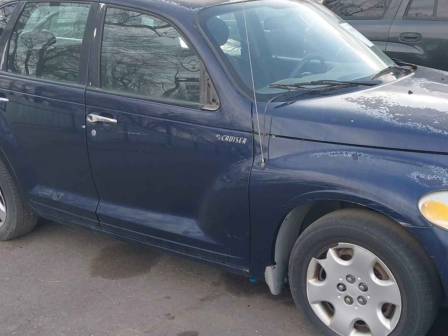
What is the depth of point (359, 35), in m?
4.344
